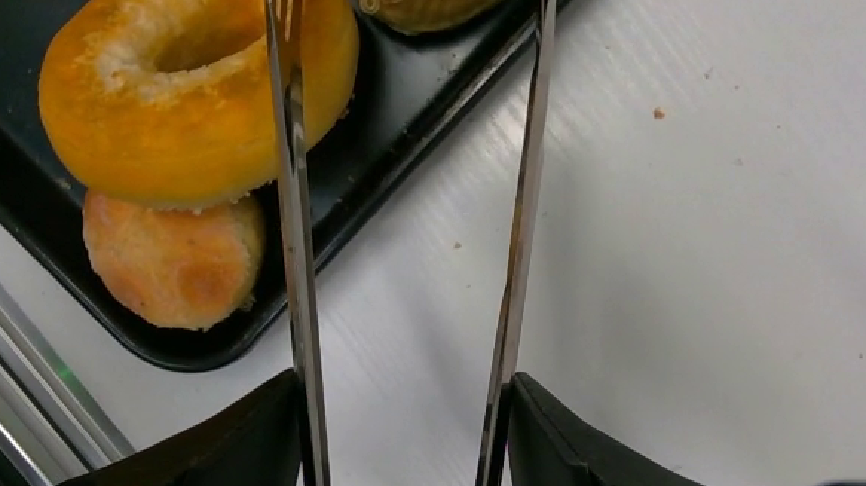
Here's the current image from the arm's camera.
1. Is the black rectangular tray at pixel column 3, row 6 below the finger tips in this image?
no
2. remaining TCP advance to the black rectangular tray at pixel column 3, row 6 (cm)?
15.0 cm
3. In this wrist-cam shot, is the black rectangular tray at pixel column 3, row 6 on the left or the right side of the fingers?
left
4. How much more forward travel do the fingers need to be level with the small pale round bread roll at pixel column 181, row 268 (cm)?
5.3 cm
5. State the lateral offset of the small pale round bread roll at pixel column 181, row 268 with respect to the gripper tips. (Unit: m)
0.076 m to the left
